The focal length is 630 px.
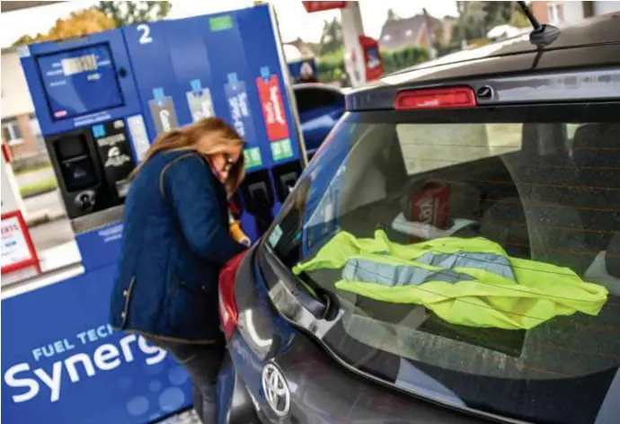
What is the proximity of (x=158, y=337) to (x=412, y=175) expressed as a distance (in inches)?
58.9

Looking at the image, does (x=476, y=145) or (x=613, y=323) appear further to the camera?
(x=476, y=145)

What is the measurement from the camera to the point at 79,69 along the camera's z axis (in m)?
3.14

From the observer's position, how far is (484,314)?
1194mm

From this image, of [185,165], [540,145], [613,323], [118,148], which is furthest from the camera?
[118,148]

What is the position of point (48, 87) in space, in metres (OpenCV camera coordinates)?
(-1.29, -0.61, 3.10)

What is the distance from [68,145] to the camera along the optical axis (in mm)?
3209

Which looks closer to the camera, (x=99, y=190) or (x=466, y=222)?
(x=466, y=222)

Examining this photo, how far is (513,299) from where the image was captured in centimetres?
118

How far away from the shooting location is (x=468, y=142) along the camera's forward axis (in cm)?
143

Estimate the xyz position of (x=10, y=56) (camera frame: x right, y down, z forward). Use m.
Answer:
(-1.49, -0.77, 3.11)

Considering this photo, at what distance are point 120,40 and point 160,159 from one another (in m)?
0.78

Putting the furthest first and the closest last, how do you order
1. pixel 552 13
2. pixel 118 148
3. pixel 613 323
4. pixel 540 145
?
pixel 552 13
pixel 118 148
pixel 540 145
pixel 613 323

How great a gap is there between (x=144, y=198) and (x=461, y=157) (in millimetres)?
1610

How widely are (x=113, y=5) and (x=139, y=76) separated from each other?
1176mm

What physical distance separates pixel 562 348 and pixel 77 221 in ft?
9.04

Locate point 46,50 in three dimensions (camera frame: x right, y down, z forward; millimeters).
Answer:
(-1284, -785, 3059)

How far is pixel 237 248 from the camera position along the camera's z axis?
114 inches

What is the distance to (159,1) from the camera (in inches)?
151

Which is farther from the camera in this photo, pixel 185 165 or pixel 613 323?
pixel 185 165

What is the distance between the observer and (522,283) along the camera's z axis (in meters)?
1.21

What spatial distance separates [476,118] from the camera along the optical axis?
1289 mm

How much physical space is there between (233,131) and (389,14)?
458 cm
